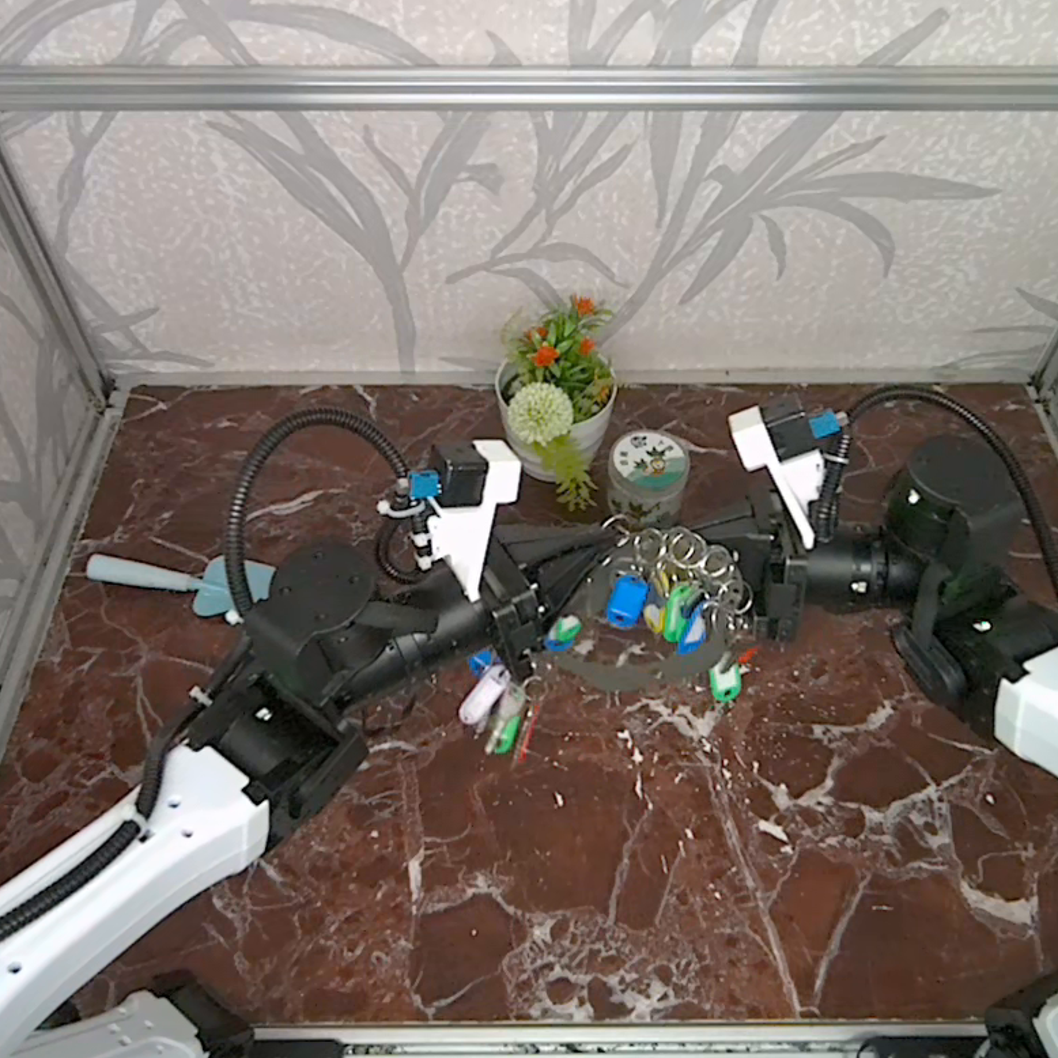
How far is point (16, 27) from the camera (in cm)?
94.0
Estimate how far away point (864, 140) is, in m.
1.05
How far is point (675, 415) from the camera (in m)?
1.21
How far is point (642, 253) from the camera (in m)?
1.16
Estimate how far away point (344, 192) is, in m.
1.09
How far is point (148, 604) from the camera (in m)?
1.04
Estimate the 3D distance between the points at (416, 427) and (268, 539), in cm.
22.5
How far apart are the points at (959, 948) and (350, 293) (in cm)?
90.5
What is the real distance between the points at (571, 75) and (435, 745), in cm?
66.2
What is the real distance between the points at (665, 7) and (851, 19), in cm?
17.8
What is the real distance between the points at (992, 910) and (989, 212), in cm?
72.5
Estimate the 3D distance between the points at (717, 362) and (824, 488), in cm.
66.4
